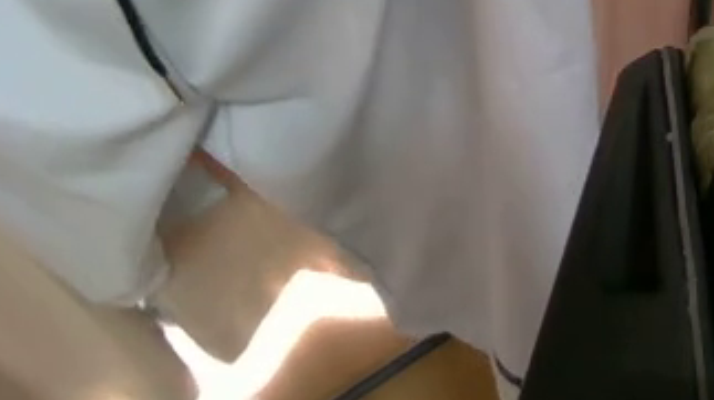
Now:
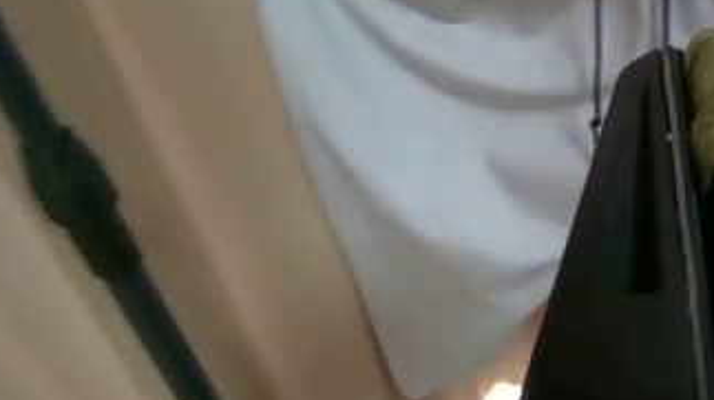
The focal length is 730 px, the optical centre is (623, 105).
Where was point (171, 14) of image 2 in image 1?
out of view
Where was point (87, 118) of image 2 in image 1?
out of view
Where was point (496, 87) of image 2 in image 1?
out of view
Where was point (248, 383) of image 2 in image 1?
out of view
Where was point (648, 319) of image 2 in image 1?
on the gripper
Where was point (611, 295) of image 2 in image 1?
on the gripper
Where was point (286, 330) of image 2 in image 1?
out of view
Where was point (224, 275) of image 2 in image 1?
out of view
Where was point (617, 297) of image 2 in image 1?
on the gripper
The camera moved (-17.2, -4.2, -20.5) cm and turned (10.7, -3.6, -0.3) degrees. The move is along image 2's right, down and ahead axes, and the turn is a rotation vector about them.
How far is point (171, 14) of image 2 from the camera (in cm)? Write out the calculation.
Same point in image 1: out of view, so can't triangulate
Estimated depth ≈ 56.9 cm
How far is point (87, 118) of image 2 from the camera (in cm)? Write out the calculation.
Same point in image 1: out of view, so can't triangulate
Estimated depth ≈ 57.6 cm
